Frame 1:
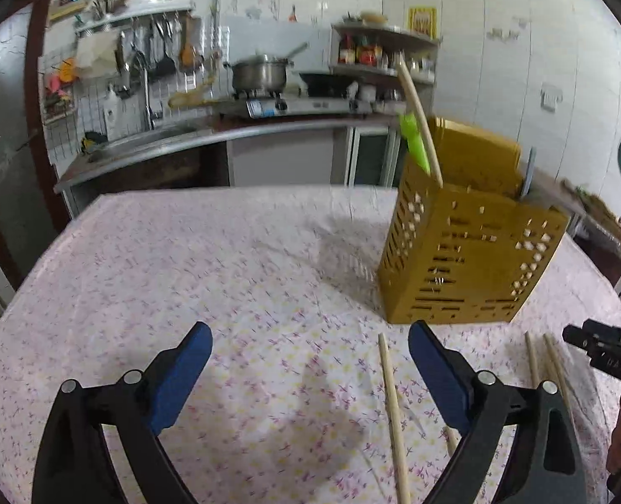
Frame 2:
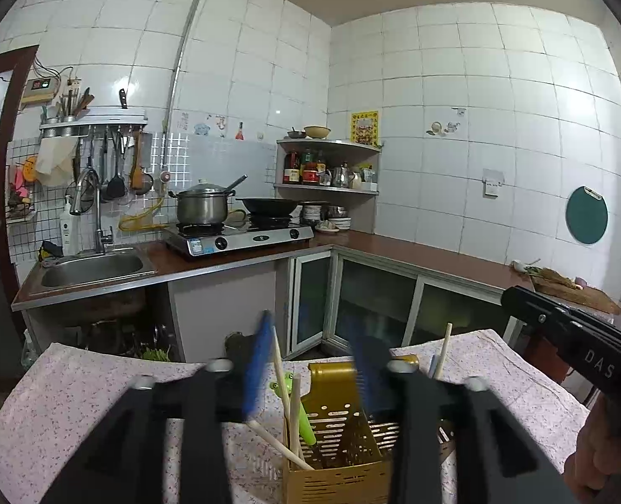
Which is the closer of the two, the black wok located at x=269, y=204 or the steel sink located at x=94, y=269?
the steel sink
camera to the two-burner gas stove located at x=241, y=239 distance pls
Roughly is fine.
~108 centimetres
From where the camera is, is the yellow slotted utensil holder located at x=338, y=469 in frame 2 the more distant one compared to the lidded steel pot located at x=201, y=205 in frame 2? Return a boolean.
false
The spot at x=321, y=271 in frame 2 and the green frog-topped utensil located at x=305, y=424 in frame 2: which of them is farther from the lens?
the spot at x=321, y=271 in frame 2
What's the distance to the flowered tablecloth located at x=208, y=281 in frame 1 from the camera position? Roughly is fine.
~23 centimetres
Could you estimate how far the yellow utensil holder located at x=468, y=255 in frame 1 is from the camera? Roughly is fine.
~16 centimetres
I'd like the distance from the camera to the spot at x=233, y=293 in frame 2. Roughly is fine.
~108 centimetres
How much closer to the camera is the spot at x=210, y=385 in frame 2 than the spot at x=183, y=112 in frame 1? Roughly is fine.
98 centimetres
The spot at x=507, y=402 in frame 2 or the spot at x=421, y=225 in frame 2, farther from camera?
the spot at x=421, y=225 in frame 2
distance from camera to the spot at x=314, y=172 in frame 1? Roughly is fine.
~119 centimetres
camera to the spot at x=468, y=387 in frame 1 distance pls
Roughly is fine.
~6 centimetres
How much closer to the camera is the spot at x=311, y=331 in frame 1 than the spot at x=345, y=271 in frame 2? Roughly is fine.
125 centimetres
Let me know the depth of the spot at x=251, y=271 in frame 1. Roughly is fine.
~25 centimetres
